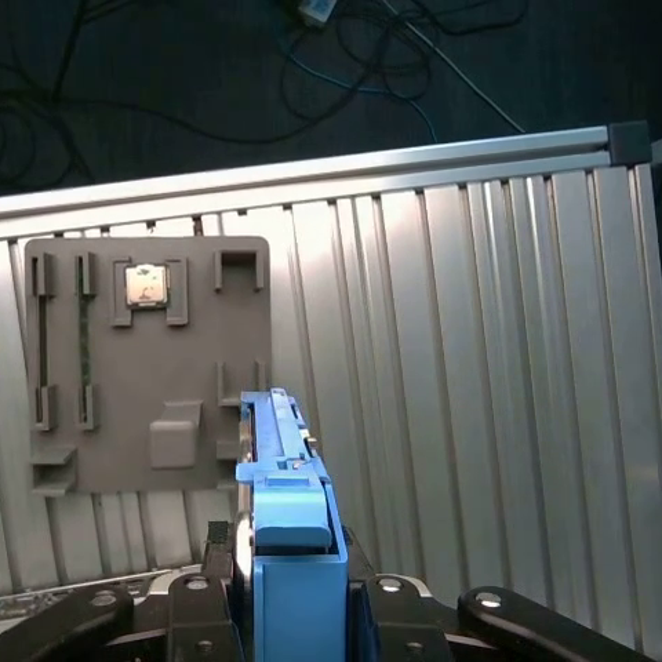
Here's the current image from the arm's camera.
Query: For a 10 centimetres opening, is the grey fixture plate @ (x=146, y=366) narrow enough? Reply YES or NO.
Result: NO
Query: In terms of depth, which comes first from the camera: the disk @ (x=284, y=476) or the processor chip @ (x=145, y=286)?
Result: disk
Query: Please give distance of the memory stick @ (x=83, y=331) from the processor chip @ (x=145, y=286). In cm, please. Just the number.
Result: 6.5
